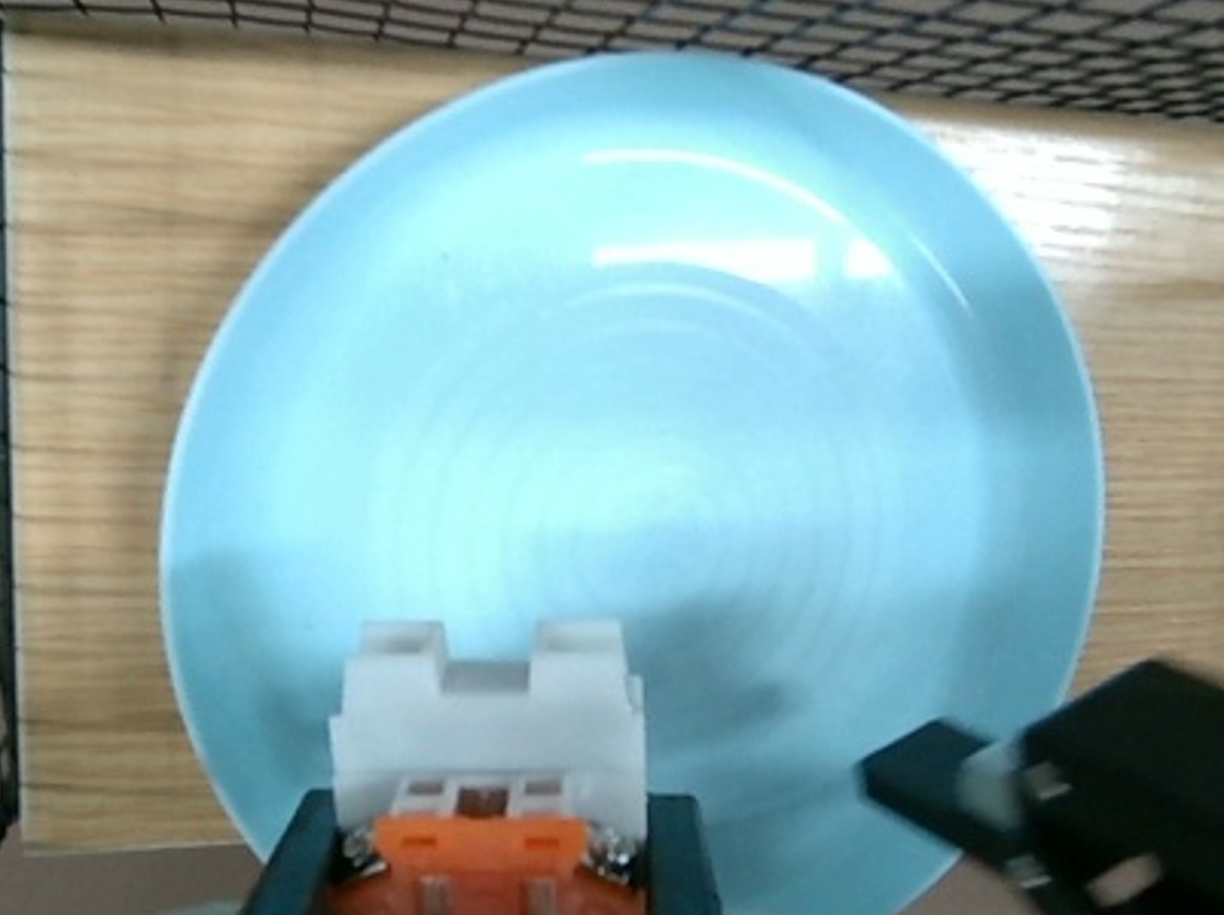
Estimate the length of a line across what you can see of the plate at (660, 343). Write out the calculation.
Real size ≈ 18.0 cm
Edge pixels: (186, 404), (1100, 548)
Size in the image = √((1100 - 186)² + (548 - 404)²) = 925 px
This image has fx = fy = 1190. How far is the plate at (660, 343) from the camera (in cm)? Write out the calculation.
Distance from the camera = focal length × real size / size in the image = 1190 × 18.0 / 925 = 23.2 cm
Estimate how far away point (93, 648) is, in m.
0.22
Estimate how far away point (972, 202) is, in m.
0.23
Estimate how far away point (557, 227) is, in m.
0.22
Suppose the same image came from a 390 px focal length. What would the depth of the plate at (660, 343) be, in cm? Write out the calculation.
Distance from the camera = focal length × real size / size in the image = 390 × 18.0 / 925 = 7.6 cm
